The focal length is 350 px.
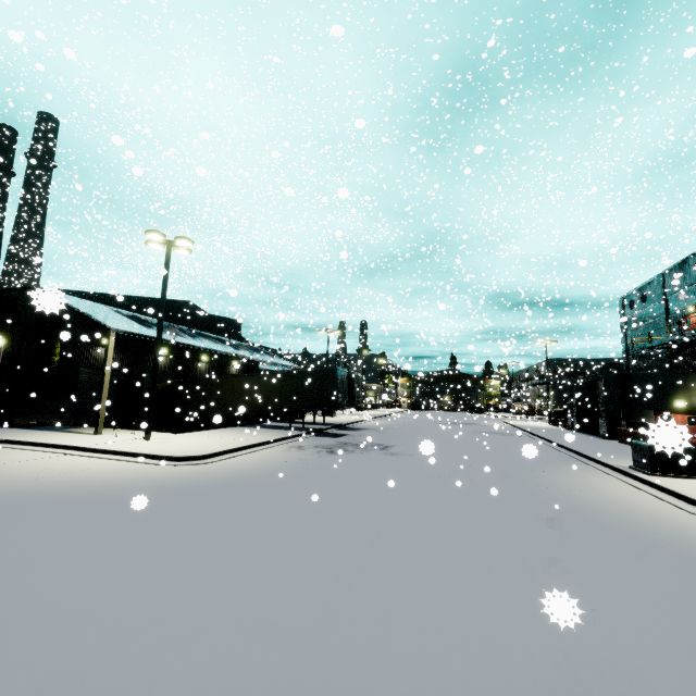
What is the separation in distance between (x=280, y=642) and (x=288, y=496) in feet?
18.1

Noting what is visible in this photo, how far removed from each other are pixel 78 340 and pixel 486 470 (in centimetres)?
2502

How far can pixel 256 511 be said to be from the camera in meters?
7.91

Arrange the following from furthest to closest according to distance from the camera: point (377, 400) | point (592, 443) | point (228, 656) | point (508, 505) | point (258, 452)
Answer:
point (377, 400) > point (592, 443) > point (258, 452) > point (508, 505) > point (228, 656)

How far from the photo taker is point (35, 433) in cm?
1722

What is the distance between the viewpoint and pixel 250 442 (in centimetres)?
1709

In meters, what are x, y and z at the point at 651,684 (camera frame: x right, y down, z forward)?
(2.96, 3.28, 3.39)

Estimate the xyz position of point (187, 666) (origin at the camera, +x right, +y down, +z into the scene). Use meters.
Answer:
(-1.56, 3.10, 3.39)

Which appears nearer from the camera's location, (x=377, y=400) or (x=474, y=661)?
(x=474, y=661)

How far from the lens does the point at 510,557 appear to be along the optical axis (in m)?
6.08

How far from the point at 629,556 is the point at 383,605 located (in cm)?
500

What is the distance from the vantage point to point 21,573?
496 centimetres

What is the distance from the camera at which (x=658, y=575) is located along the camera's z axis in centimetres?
562

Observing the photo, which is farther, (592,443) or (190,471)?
(592,443)

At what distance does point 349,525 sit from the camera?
23.8 feet

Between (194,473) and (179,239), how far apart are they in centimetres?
1139

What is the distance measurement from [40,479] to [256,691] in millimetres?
10522

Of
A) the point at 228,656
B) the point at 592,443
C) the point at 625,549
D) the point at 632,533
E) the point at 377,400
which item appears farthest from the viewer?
the point at 377,400

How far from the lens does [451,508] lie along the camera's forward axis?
8711 millimetres

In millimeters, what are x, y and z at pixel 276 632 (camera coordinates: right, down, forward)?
(-805, 3214, 3934)

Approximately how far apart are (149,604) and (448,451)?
16.0m

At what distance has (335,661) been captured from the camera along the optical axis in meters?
3.52

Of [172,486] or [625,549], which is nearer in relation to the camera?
[625,549]
